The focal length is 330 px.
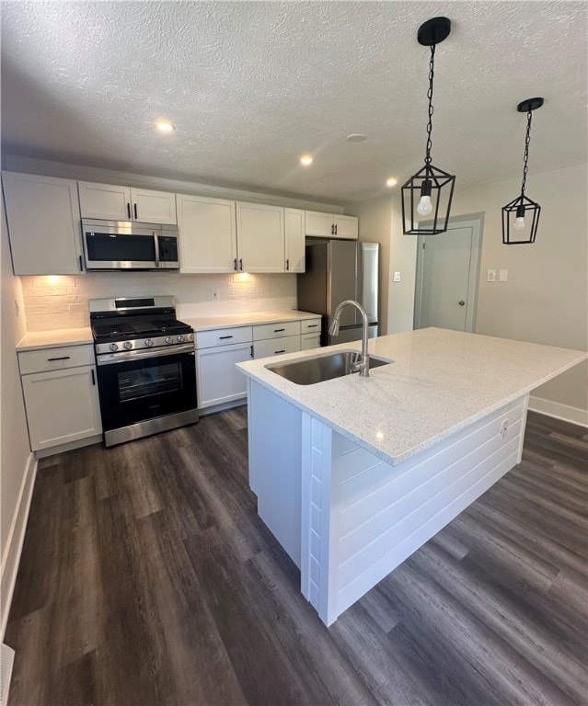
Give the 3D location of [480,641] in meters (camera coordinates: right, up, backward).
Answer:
(0.74, -1.15, -1.32)

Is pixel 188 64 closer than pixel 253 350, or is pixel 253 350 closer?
pixel 188 64

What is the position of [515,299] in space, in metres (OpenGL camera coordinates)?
(2.31, 0.56, -3.46)

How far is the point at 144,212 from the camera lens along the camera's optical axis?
296 centimetres

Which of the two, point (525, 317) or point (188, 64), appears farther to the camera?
point (525, 317)

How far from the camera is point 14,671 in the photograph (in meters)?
1.23

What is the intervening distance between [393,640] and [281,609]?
0.47 metres

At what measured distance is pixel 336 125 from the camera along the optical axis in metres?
2.14

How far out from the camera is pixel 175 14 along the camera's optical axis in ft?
4.05

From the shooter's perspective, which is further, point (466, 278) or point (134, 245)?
point (466, 278)

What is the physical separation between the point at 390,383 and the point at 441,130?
74.2 inches

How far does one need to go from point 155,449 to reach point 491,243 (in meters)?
3.93

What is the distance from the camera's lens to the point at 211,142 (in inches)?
94.6

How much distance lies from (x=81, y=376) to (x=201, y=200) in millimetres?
1927

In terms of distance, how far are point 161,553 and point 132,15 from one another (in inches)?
93.3

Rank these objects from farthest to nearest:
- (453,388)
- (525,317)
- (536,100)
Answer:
(525,317)
(536,100)
(453,388)

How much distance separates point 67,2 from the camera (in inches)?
46.2

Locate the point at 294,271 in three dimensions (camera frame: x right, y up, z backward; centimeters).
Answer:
(1, 98, -398)

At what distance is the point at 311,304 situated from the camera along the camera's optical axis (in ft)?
13.6

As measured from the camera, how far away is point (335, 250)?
3773mm

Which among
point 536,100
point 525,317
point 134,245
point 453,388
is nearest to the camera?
point 453,388

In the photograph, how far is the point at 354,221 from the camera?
441cm

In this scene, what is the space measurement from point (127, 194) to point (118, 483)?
234 cm
